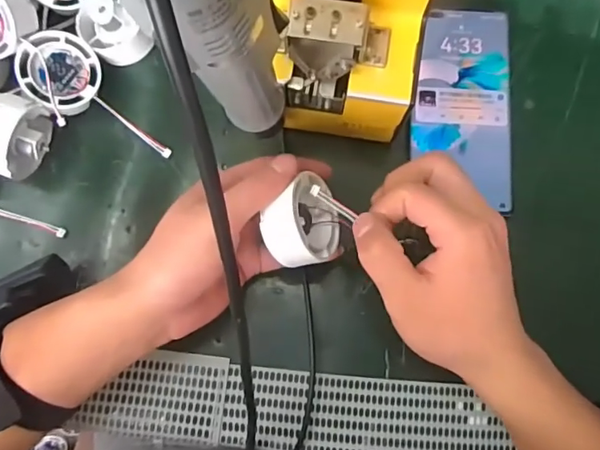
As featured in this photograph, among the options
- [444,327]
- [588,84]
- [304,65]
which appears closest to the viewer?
[444,327]

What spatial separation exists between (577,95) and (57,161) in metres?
0.40

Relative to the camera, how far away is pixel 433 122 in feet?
1.24

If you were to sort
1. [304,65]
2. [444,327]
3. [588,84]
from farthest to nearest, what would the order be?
[588,84] → [304,65] → [444,327]

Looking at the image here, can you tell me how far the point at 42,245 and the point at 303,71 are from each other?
8.86 inches

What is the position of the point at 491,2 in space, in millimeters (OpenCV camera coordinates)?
(155, -180, 415)

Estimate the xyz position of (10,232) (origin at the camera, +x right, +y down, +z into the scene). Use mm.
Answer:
(-210, 6, 375)

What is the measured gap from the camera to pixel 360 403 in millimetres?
357

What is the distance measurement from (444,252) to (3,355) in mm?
248

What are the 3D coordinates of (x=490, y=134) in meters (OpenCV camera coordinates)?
(0.139, -0.066, 0.374)

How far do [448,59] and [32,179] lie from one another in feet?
1.06

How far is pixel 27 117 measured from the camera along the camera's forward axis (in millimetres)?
357

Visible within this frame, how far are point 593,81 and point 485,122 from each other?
0.10 meters

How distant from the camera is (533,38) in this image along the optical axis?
1.311ft

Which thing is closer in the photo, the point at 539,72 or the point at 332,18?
the point at 332,18

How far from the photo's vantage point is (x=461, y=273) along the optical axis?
259mm

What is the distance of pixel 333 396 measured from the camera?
357mm

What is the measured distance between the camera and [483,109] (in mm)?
379

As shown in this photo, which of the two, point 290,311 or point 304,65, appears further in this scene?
point 290,311

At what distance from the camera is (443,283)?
0.862 ft

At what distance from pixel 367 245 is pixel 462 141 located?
15.0 cm

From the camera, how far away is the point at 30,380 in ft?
0.94

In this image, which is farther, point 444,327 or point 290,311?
point 290,311
